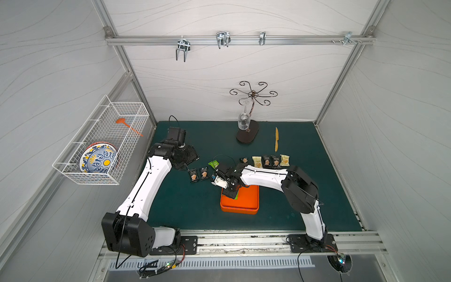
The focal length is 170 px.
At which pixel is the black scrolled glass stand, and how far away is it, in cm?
(246, 136), 115.5 cm
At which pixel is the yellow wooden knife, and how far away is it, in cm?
(277, 135), 116.5 cm
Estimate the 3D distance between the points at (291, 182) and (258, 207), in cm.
31.7
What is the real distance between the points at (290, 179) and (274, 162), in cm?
46.6
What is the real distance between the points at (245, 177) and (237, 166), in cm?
7.3
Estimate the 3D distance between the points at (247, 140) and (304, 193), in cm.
62.8
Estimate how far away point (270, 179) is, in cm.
55.8
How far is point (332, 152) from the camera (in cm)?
112.6
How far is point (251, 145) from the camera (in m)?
1.12
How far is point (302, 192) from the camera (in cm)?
53.0
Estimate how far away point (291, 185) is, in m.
0.51
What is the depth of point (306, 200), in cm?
51.2
